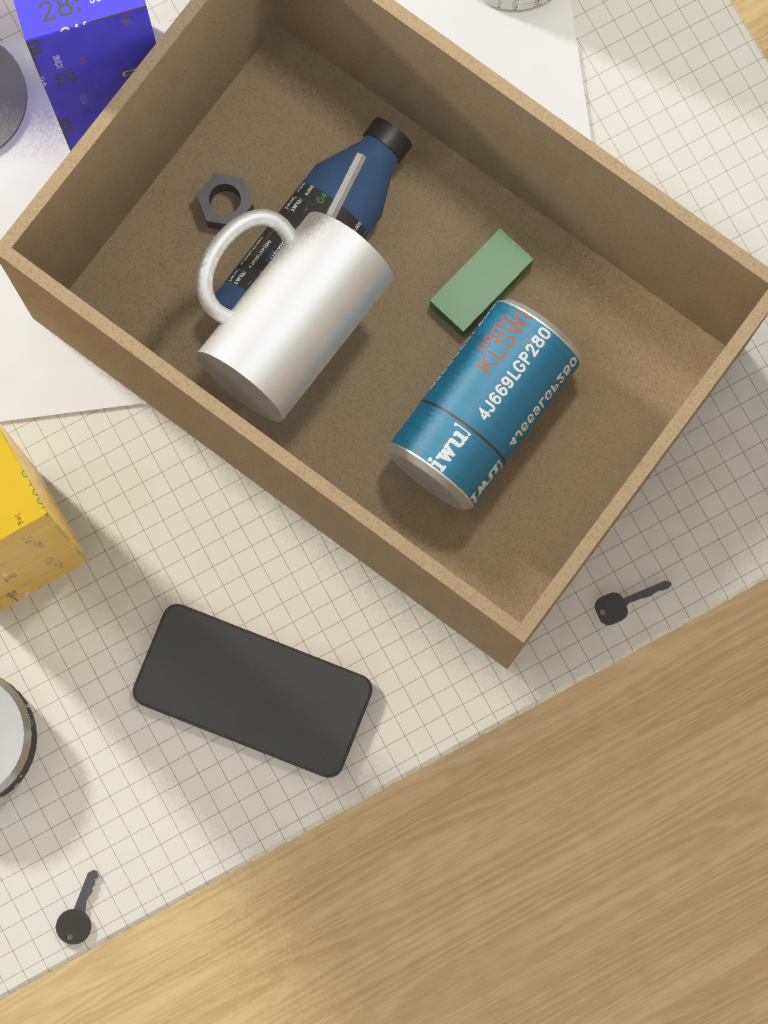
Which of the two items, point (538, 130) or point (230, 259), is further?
point (230, 259)

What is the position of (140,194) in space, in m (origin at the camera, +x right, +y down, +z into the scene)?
(-0.158, -0.205, 1.579)

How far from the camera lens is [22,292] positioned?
149.0 centimetres

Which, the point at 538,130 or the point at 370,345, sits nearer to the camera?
the point at 538,130

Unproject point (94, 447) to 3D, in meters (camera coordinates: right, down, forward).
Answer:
(-0.186, -0.041, 1.566)

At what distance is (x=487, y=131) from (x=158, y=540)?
1.086 ft

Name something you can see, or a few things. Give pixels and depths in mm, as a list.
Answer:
- box [84,53]: 1429 mm
- nut [220,186]: 1574 mm

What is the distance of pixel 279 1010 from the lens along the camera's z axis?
2110 mm

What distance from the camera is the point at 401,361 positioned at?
1.570 metres

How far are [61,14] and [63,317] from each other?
18.3 cm

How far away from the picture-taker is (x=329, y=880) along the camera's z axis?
2.128 m

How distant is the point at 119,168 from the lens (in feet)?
4.915

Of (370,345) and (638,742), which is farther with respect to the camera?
(638,742)

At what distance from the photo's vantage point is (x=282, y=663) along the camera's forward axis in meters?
1.537

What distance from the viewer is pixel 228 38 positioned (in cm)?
152.4

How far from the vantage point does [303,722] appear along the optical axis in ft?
5.024

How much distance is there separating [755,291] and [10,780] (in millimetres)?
540

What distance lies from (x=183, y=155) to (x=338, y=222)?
0.167 metres
